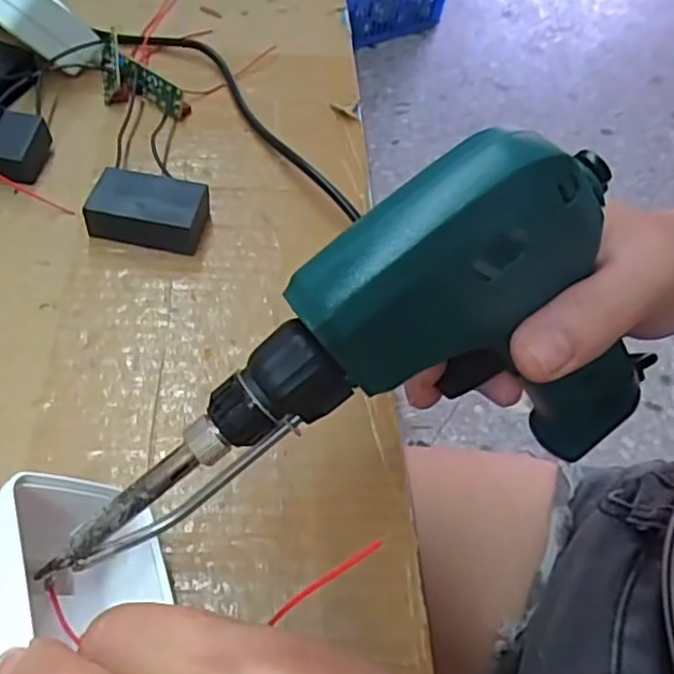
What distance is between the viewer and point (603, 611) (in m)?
0.36

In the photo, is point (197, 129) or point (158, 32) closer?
point (197, 129)

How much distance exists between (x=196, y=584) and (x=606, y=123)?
1816 mm

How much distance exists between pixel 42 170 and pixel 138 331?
0.355ft

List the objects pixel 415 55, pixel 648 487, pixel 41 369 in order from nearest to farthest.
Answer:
pixel 41 369 < pixel 648 487 < pixel 415 55

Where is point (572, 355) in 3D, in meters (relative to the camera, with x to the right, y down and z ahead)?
(0.067, 0.005, 0.205)

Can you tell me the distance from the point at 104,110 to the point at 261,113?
8.3 cm

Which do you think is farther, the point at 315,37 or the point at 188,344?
the point at 315,37

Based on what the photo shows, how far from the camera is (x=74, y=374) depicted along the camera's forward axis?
0.25 meters

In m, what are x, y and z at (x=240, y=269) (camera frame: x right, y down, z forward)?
(-0.042, -0.029, 0.287)

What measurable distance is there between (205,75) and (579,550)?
0.34 m

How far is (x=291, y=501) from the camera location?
9.19 inches

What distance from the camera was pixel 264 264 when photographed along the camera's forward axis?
0.952 feet

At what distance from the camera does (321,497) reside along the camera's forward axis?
23.6cm

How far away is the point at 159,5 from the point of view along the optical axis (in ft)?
1.32

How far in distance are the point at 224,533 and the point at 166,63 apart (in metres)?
0.27

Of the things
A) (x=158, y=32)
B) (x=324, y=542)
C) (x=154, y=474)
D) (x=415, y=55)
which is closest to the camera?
(x=154, y=474)

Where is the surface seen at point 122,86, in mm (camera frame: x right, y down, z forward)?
(-115, -134, 346)

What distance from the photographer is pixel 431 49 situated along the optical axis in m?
1.91

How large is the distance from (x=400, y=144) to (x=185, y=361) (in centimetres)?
146.0

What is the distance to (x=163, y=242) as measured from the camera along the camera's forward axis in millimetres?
287

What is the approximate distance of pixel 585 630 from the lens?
14.40 inches

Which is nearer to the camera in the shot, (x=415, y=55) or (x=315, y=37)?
(x=315, y=37)
